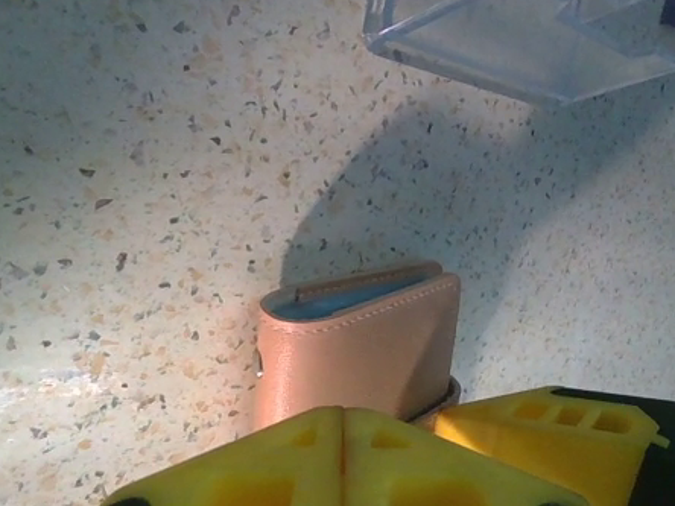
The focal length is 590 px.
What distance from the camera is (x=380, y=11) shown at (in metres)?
0.161

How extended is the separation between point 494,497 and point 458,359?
6.68 inches

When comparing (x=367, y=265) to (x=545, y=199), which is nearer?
(x=367, y=265)

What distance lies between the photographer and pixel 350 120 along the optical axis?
0.545 feet

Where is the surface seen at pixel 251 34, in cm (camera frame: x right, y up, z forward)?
(-2.1, 5.2, 13.9)

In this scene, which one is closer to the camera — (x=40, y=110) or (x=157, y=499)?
(x=157, y=499)

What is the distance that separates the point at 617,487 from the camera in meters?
0.151

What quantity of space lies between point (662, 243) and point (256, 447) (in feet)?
1.085

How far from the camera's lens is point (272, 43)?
0.143m

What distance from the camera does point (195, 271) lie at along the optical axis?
147mm

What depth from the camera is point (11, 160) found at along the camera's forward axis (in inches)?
4.46

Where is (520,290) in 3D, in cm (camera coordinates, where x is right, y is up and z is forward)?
(7.7, -1.6, 25.1)

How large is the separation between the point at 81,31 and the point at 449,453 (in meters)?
0.103

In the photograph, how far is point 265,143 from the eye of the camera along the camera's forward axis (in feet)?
0.491

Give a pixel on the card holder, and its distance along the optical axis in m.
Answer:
[358,345], 0.161 m

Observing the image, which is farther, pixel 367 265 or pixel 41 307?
pixel 367 265

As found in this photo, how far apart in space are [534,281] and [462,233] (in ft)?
0.201

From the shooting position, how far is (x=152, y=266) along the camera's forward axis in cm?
13.9
